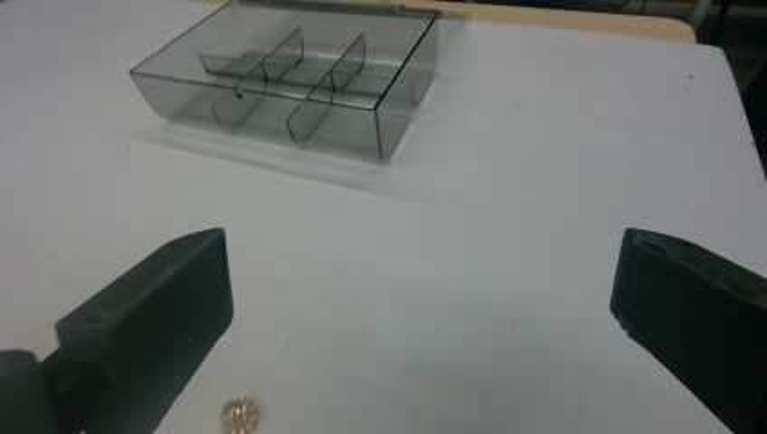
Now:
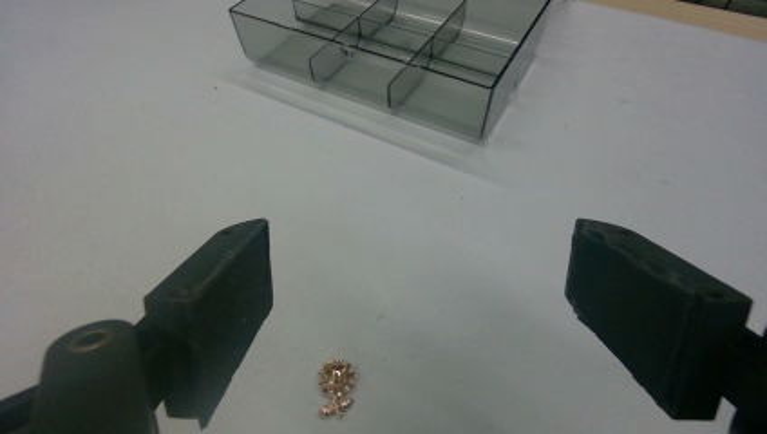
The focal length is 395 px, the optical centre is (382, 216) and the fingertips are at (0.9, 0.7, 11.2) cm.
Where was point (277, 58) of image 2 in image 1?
[191, 111]
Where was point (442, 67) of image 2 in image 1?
[345, 98]
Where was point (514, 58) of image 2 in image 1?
[397, 79]
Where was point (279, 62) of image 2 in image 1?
[192, 115]
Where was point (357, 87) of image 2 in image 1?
[267, 128]
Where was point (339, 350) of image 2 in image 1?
[240, 387]
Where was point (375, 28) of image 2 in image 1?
[283, 70]
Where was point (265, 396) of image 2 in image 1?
out of view
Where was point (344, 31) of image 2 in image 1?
[248, 77]
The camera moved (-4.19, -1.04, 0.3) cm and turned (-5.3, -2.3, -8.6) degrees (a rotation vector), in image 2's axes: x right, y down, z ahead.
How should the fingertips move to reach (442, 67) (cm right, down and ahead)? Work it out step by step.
Same point in image 1: (345, 98)
Lens distortion: small
Without the rotation = (345, 98) rotated by (5.3, 2.3, 8.6) degrees = (381, 54)
Parallax in x = 381 - 442 = -61 px
Pixels from centre = 381 - 382 = -1 px
Depth = (focal length · move right - pixels from centre · move ahead) / parallax = (395 · (-4.19) - (-1) · 0.3) / (-61) = (-1655.05 - (-0.3)) / (-61) = -1654.75 / (-61) = 27.1 cm
Right of the camera = (x - centre x) · depth / focal length = (442 - 382) · 27.1 / 395 = 4.1 cm
Down from the camera = (y - centre y) · depth / focal length = (67 - 216) · 27.1 / 395 = -10.2 cm
From the fingertips = (right, down, depth) - fingertips = (4.1, -10.2, 27.1) - (0.9, 0.7, 11.2) = (3.2, -10.9, 15.9) cm
Is that point where the fingertips would close? no
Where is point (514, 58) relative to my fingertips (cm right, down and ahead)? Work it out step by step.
Same point in image 1: (397, 79)
Lens distortion: small
Without the rotation = (397, 79) rotated by (5.3, 2.3, 8.6) degrees = (438, 41)
Parallax in x = 438 - 514 = -76 px
Pixels from centre = 438 - 382 = 56 px
Depth = (focal length · move right - pixels from centre · move ahead) / parallax = (395 · (-4.19) - 56 · 0.3) / (-76) = (-1655.05 - 16.8) / (-76) = -1671.85 / (-76) = 22.0 cm
Right of the camera = (x - centre x) · depth / focal length = (514 - 382) · 22.0 / 395 = 7.4 cm
Down from the camera = (y - centre y) · depth / focal length = (58 - 216) · 22.0 / 395 = -8.8 cm
From the fingertips = (right, down, depth) - fingertips = (7.4, -8.8, 22.0) - (0.9, 0.7, 11.2) = (6.5, -9.5, 10.8) cm
Is that point where the fingertips would close? no
